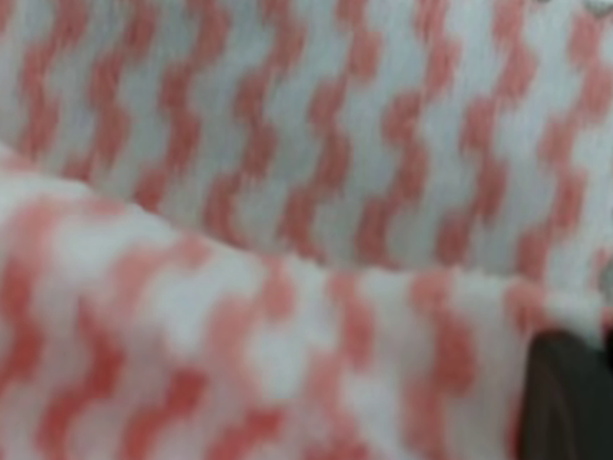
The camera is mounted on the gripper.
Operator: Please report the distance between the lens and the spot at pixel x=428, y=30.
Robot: 16.9 centimeters
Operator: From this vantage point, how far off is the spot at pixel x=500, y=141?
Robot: 16.5 centimeters
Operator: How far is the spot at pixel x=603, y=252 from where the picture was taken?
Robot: 16.1 centimeters
